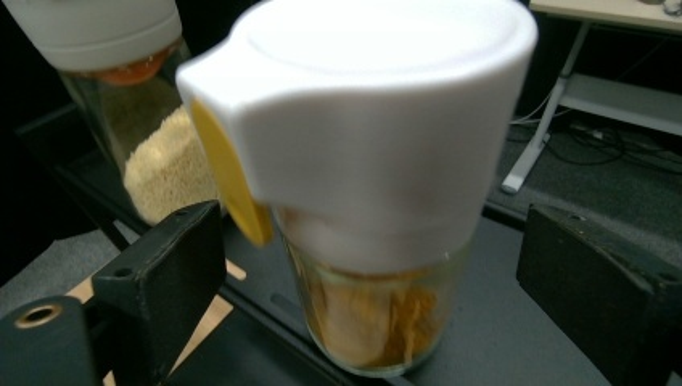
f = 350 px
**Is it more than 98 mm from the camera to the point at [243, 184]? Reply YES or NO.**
NO

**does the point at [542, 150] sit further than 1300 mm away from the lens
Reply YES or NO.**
YES

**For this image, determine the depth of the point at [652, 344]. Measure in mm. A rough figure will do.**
roughly 61 mm

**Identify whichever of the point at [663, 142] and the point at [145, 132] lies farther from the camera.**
the point at [663, 142]

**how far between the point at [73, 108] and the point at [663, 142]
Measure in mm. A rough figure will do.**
roughly 2429 mm

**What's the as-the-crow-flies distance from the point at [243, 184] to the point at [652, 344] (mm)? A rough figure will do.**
roughly 78 mm

